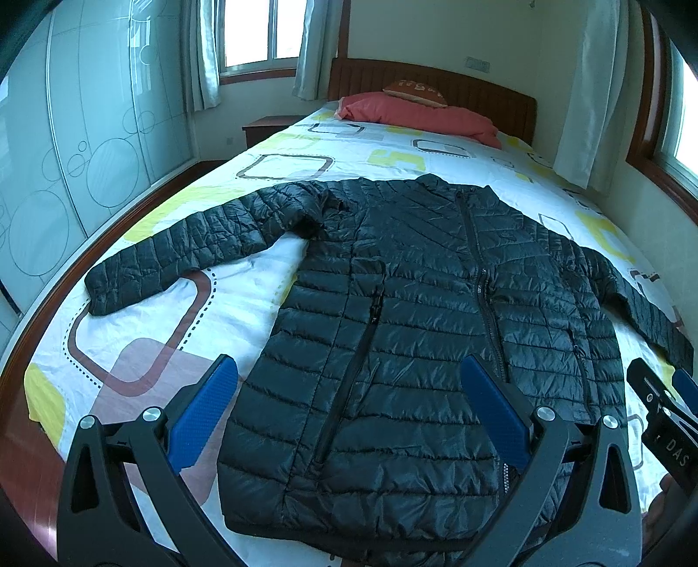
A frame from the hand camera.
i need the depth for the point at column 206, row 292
31.9 centimetres.
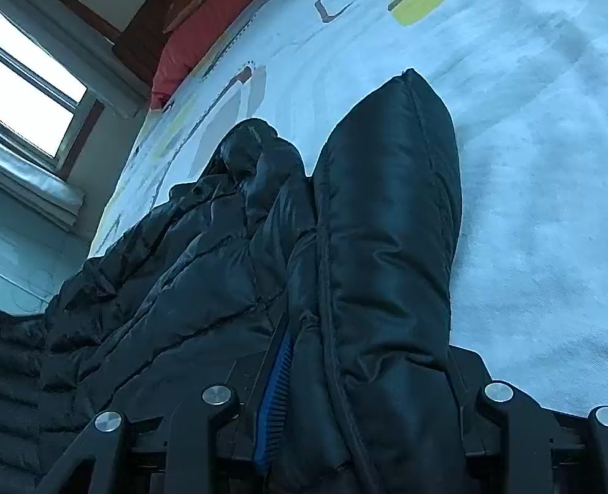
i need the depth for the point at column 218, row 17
103.0 centimetres.
